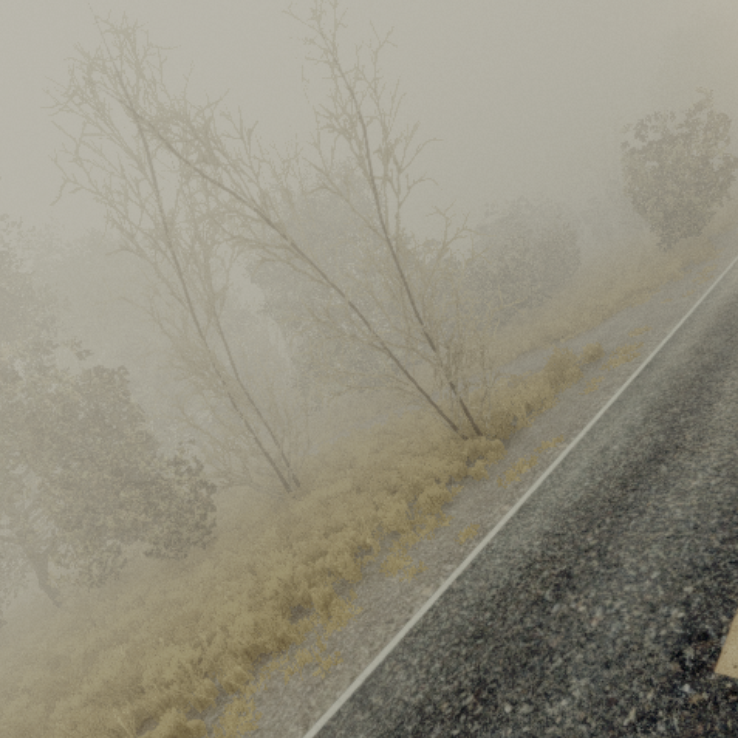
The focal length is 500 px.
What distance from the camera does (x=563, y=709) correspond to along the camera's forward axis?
379cm

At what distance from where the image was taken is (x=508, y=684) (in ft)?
14.2

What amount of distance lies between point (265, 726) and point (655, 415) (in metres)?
7.21

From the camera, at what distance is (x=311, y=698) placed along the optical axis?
608 cm

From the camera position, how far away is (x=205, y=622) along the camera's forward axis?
9.63m

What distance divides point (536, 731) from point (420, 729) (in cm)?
118

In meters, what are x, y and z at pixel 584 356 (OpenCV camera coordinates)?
(6.36, -0.33, 14.10)

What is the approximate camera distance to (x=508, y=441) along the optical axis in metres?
10.9

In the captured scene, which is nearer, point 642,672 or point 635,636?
point 642,672

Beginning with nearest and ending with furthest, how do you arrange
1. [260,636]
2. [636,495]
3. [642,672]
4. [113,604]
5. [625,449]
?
1. [642,672]
2. [636,495]
3. [625,449]
4. [260,636]
5. [113,604]

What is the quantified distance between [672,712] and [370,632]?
4.22m

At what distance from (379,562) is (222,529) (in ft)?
30.9

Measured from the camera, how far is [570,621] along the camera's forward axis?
463 centimetres

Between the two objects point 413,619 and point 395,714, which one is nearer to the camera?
point 395,714

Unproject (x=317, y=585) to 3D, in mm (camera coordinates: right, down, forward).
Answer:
(-876, 3879, 8802)

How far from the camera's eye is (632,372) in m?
10.8

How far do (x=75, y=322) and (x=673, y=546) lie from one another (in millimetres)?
29529

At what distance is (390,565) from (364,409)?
646 inches

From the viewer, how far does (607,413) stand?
9.03 metres

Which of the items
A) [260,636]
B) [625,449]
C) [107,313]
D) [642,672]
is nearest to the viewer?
[642,672]

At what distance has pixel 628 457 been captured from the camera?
7002 millimetres

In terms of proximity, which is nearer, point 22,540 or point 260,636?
point 260,636

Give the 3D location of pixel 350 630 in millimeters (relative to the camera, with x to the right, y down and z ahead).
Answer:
(-243, 3779, 7056)
